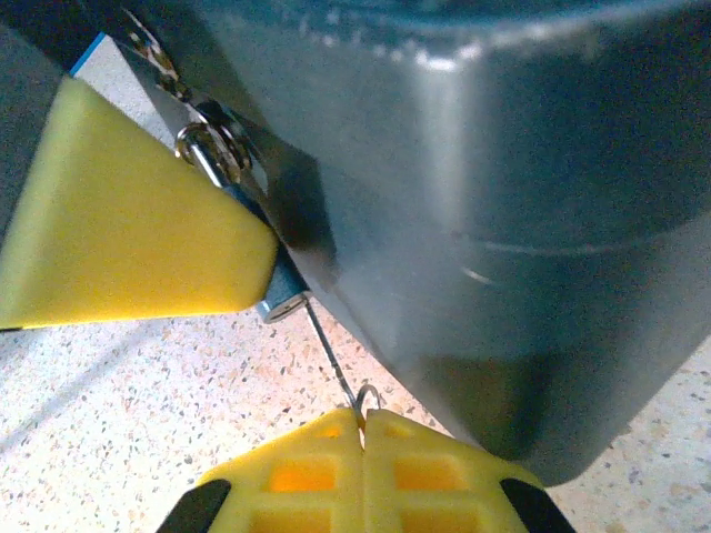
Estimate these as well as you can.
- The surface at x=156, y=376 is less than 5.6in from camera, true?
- no
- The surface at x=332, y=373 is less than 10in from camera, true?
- yes
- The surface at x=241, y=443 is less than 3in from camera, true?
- no
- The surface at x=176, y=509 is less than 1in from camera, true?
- no
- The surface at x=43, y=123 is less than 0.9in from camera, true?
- no
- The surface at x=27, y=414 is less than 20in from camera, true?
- yes
